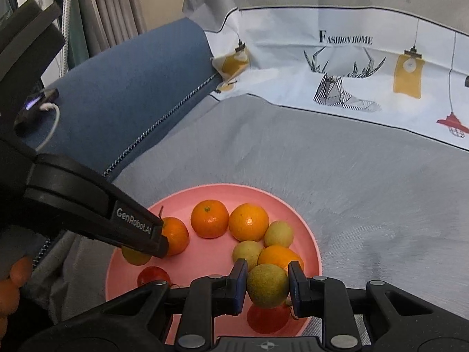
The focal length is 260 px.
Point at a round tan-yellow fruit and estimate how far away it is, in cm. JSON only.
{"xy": [268, 280], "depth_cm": 12.2}
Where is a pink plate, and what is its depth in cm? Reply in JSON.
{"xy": [206, 257], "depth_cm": 24.3}
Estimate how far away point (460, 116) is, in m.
0.384
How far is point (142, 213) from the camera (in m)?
0.122
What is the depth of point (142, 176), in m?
0.318
